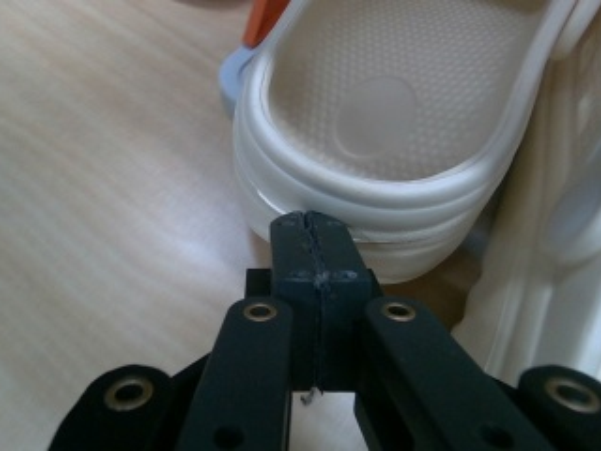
What distance is the surface at <192, 224> from the camera at?
(A) 105mm
(B) 163mm
B
Tell me the distance between the surface at <410, 151> and the surface at <506, 322>.
(A) 76mm
(B) 53mm
B
What is the distance between the camera and the surface at <329, 386>?
(A) 80mm
(B) 46mm
A
